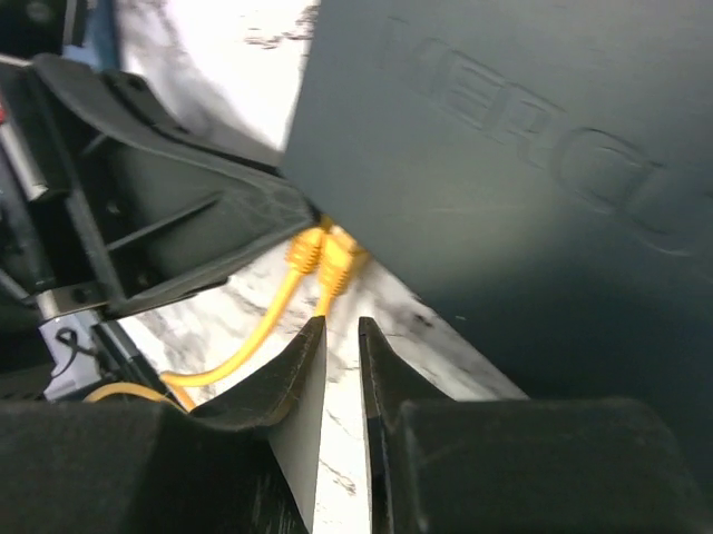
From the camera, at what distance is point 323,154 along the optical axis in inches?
4.78

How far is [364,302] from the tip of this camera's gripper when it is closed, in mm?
21

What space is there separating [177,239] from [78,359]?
44.4 centimetres

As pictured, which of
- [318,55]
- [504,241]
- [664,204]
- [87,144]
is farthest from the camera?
[87,144]

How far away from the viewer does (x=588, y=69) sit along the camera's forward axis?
72 millimetres

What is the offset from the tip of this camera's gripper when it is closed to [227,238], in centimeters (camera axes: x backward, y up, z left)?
(-0.6, 3.1, 4.1)

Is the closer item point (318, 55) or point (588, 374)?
point (588, 374)

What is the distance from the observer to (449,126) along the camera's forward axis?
0.09 m

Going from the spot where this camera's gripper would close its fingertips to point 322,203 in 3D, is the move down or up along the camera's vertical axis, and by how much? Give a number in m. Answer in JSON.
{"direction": "up", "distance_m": 0.039}

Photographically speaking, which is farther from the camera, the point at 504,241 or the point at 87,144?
the point at 87,144

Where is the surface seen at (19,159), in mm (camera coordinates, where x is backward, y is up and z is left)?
(-154, 39, 122)

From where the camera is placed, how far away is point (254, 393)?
8.4 centimetres

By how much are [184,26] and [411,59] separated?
15.3 centimetres

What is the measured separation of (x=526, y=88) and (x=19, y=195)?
0.566 ft

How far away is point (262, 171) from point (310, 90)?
0.05 m

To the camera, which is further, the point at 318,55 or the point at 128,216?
the point at 128,216

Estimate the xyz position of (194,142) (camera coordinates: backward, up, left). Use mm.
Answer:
(-171, 50, 65)

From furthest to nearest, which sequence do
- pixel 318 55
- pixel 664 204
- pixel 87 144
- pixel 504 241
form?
pixel 87 144 → pixel 318 55 → pixel 504 241 → pixel 664 204

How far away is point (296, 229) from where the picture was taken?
0.14 m

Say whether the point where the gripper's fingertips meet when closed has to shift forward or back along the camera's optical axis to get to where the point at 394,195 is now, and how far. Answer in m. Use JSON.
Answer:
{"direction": "back", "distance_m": 0.042}

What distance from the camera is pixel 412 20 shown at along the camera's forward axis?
0.299 ft

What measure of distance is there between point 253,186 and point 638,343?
0.12m

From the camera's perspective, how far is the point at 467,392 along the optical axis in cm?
14.4

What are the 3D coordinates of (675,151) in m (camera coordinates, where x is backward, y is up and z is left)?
(-0.067, 0.018, -0.049)

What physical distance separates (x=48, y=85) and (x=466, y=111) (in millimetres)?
161

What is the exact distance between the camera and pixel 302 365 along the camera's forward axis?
3.91 inches

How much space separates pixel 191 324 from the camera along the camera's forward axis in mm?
298
